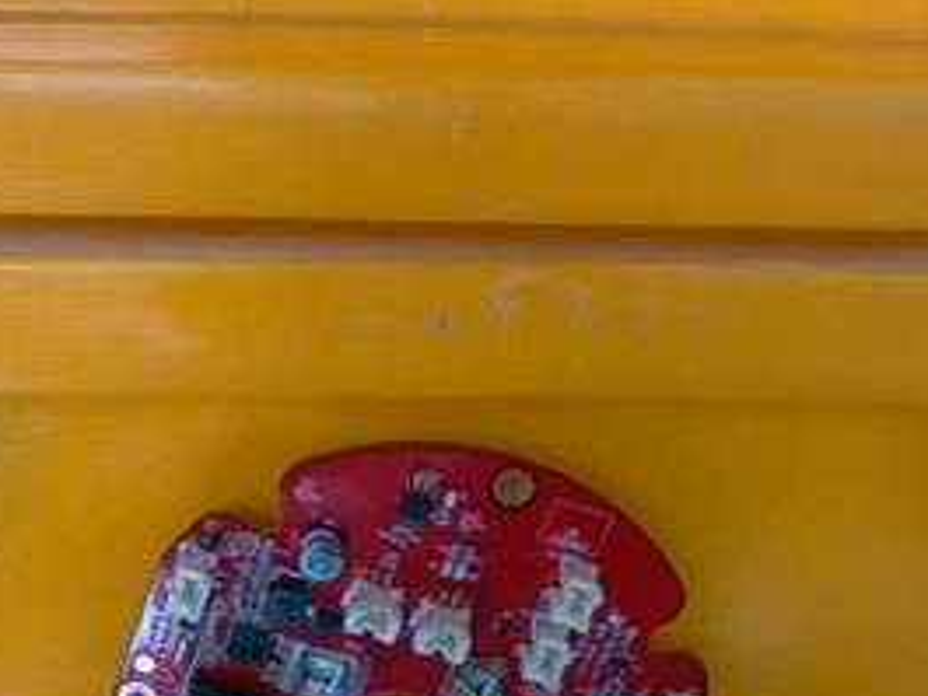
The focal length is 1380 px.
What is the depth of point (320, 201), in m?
0.141
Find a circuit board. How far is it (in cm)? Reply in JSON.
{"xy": [520, 617], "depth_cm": 21.1}
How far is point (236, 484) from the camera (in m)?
0.216
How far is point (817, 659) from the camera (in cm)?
23.1
